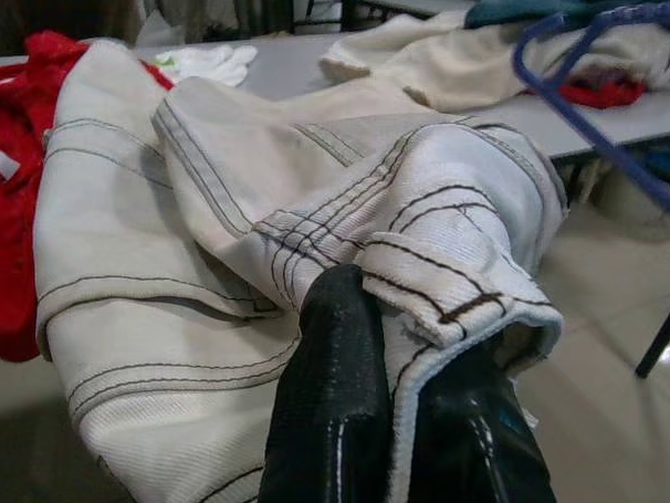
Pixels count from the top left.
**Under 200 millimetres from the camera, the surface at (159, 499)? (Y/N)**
Y

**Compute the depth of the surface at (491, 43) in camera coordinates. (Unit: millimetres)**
582 millimetres

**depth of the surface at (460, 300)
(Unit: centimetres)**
6.2 centimetres

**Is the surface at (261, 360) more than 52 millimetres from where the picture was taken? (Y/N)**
Y

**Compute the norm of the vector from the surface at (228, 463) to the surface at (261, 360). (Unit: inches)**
1.6 inches

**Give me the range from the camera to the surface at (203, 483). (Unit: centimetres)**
8.8 centimetres

